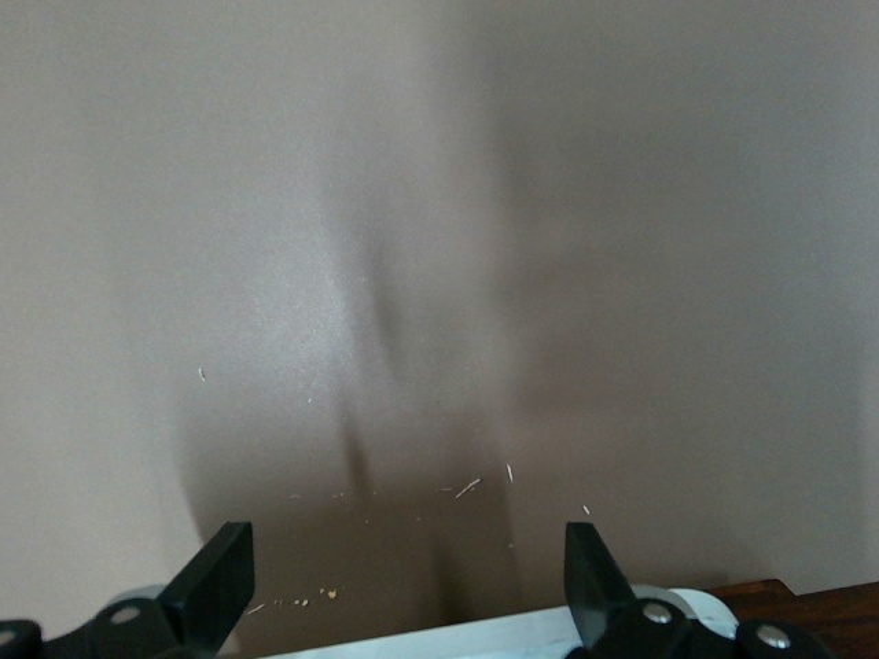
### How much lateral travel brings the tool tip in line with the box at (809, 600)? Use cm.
Right: 20.9 centimeters

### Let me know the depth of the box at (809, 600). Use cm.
28.6 centimeters

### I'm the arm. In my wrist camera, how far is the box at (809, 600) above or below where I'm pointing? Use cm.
Down: 9.2 centimeters

